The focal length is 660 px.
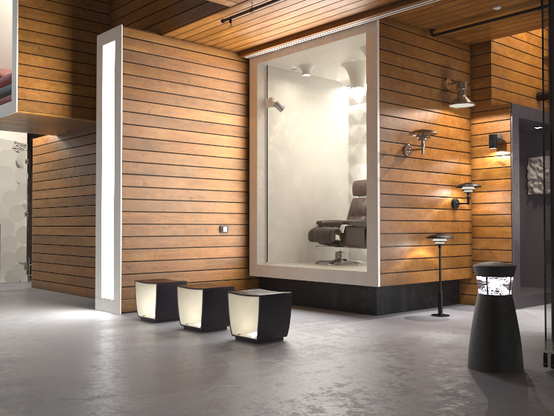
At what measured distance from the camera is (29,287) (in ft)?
32.5

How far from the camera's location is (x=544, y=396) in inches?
141

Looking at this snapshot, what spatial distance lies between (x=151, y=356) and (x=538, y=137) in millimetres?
6066

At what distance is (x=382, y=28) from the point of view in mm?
6694

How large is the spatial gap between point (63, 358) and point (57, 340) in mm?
767

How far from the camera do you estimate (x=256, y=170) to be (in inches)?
315

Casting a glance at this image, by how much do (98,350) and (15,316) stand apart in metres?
2.29

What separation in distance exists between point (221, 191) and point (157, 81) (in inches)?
58.4

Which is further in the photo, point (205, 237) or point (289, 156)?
point (289, 156)

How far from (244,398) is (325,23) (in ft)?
14.9

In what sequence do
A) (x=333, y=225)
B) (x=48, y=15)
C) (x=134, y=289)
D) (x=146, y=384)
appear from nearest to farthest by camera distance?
(x=146, y=384) → (x=134, y=289) → (x=48, y=15) → (x=333, y=225)

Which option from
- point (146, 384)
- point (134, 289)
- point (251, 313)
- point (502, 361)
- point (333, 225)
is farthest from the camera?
point (333, 225)

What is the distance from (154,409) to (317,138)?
5.86 m

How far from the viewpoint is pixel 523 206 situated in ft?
28.1

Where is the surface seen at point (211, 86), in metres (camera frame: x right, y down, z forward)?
(-0.77, -1.44, 7.78)

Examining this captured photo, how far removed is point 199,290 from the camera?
6108 millimetres

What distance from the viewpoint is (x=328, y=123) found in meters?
8.85

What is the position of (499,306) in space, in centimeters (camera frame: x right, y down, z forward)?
(142, 63, 421)

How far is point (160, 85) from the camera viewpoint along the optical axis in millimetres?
7295

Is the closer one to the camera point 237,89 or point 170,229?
point 170,229

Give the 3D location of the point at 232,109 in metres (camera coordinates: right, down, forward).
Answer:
(-0.54, -1.20, 7.98)

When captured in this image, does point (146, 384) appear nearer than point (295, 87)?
Yes

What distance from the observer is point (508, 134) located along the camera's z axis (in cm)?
742
